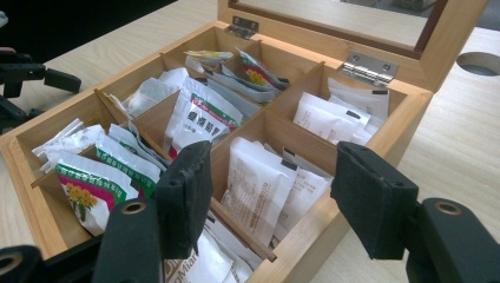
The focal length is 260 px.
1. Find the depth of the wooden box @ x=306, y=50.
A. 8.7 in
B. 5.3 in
A
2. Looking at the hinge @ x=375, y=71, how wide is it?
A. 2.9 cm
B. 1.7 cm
B
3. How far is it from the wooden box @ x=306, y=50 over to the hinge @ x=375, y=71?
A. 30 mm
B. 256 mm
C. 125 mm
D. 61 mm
D
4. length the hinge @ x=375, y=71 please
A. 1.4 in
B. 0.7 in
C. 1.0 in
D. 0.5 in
A
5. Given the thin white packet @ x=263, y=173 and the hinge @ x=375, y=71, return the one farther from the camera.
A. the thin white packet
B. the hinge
B
